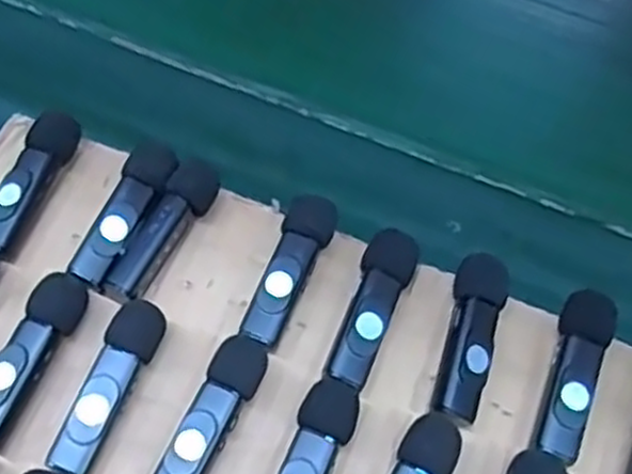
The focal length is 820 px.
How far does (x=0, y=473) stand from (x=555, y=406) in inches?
7.61

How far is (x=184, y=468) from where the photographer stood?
26.8cm

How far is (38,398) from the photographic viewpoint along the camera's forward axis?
0.29 meters

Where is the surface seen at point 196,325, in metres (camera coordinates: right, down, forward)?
(-0.045, 0.033, 0.305)

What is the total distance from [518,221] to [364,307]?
0.362 ft

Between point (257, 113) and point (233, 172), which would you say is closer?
point (233, 172)

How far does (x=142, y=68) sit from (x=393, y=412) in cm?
20.7

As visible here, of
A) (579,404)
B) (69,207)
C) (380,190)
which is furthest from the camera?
(380,190)

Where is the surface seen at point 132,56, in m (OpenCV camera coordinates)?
(-0.090, -0.089, 0.398)

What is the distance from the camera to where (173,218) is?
1.013 feet

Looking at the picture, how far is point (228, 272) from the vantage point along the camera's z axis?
318mm

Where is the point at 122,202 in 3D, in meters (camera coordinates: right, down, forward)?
(-0.075, -0.013, 0.310)

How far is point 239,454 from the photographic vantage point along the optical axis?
287mm

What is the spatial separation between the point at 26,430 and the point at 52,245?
0.07 meters

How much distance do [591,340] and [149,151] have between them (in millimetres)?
183

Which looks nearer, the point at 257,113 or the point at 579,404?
the point at 579,404

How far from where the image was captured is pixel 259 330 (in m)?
0.30

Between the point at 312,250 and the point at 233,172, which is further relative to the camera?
the point at 233,172

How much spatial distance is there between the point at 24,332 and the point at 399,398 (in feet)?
0.45

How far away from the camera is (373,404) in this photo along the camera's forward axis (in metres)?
0.30

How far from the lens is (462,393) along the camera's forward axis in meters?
0.29

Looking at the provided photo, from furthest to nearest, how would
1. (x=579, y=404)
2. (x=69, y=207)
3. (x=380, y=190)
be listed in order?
(x=380, y=190) > (x=69, y=207) > (x=579, y=404)

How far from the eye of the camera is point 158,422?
0.29 meters
